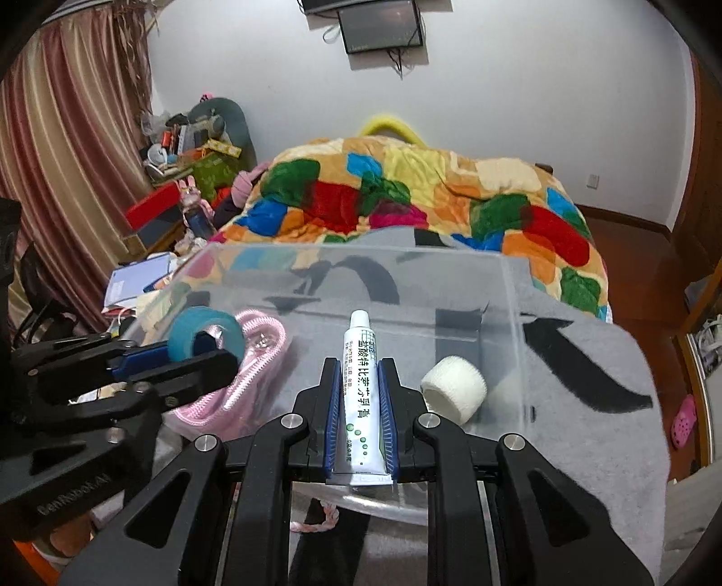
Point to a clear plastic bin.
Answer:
(514, 316)

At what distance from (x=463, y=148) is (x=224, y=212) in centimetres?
127.1

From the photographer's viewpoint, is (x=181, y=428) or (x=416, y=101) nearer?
(x=181, y=428)

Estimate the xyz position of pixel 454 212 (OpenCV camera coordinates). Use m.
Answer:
(0.241, -0.208, 0.622)

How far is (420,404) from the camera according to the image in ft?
0.290

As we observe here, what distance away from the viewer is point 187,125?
127.6 cm

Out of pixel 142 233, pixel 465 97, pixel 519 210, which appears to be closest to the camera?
pixel 519 210

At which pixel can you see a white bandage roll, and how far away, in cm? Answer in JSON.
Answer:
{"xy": [453, 388], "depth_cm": 14.1}

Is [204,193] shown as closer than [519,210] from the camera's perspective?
No

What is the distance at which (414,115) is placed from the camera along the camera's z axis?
4.093 ft

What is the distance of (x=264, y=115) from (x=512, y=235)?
1615 mm

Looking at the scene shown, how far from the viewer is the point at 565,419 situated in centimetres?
13.8

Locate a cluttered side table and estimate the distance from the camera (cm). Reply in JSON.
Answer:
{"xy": [181, 180], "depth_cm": 94.3}

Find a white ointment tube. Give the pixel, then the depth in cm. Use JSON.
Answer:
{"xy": [361, 388], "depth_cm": 10.5}

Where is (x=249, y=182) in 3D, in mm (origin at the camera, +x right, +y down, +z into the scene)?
(-356, -396, 841)

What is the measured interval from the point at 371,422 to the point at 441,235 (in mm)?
378

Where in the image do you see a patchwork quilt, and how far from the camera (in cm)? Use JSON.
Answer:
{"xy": [405, 194], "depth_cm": 66.6}

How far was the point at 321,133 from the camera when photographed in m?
1.435

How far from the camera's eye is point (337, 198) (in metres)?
0.626

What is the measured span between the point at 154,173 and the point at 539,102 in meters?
2.347

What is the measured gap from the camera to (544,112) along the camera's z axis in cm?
98.1

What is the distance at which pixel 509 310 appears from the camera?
0.429 feet
